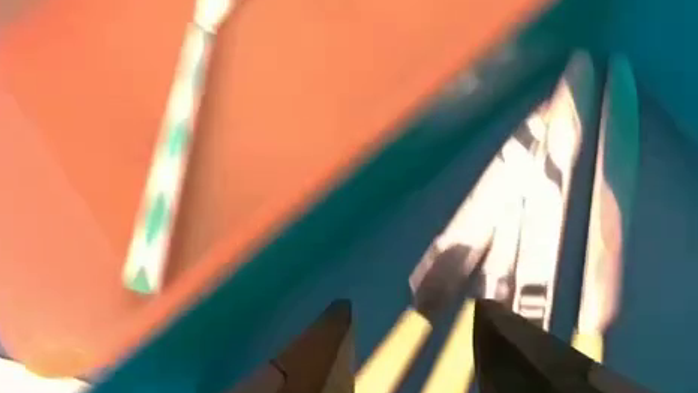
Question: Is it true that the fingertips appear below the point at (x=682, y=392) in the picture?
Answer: No.

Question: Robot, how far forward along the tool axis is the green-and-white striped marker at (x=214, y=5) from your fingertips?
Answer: Around 5.5 inches forward.

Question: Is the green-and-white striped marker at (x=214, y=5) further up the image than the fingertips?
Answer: Yes.

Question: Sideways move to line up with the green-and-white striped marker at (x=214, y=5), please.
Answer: Something like 3.1 inches left.

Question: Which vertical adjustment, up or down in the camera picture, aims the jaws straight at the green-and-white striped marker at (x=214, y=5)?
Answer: Up, as the camera sees it.

